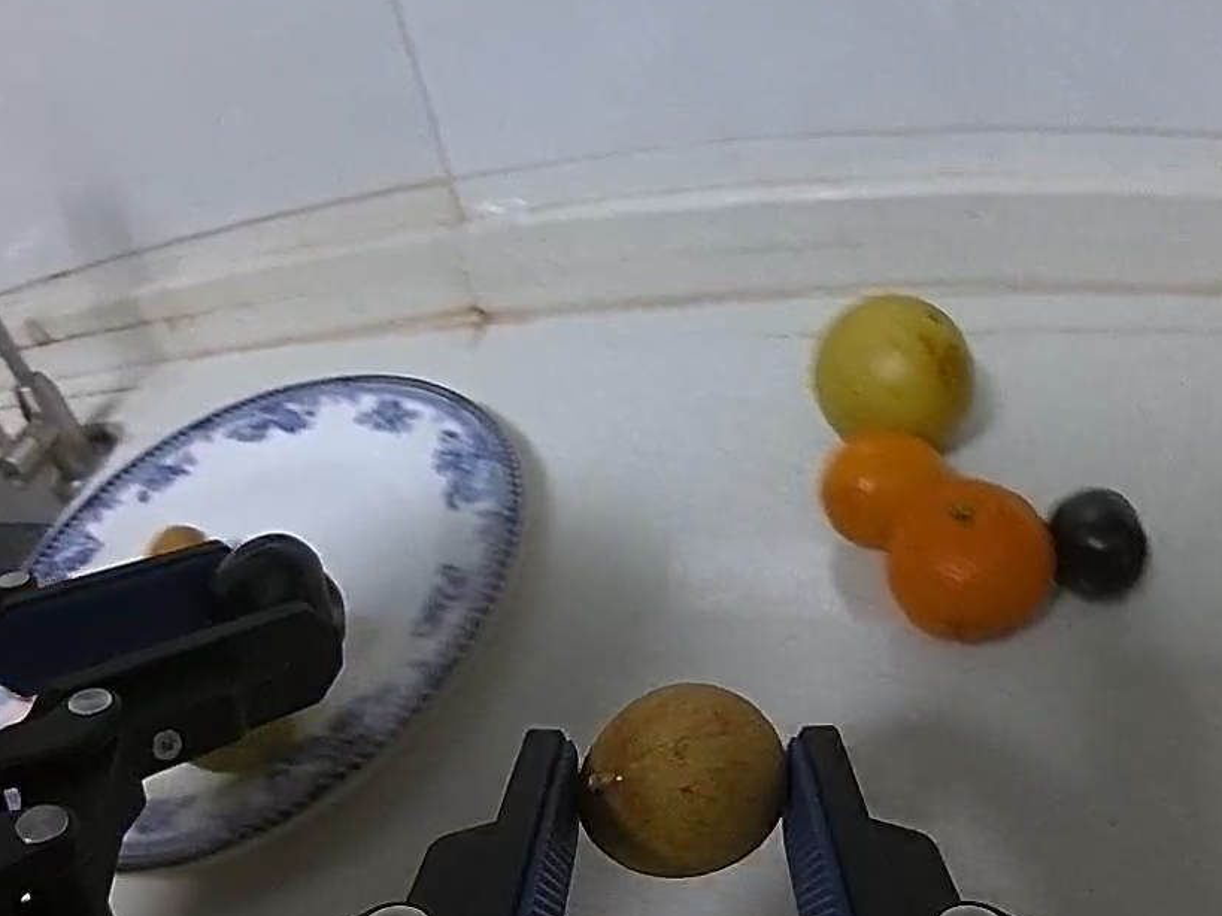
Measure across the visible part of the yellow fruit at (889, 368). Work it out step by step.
Physical size ≈ 4.6 cm
Edges: (814, 360), (971, 377)
Size in the image = √((971 - 814)² + (377 - 360)²) = 158 px
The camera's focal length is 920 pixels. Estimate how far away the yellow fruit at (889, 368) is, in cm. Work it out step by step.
Depth = focal length · physical size / size in the image = 920 · 4.6 / 158 = 26.8 cm
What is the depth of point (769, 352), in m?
0.333
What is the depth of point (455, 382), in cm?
35.9
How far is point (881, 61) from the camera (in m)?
0.299
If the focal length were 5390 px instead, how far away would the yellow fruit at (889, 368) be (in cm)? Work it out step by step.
Depth = focal length · physical size / size in the image = 5390 · 4.6 / 158 = 156.9 cm
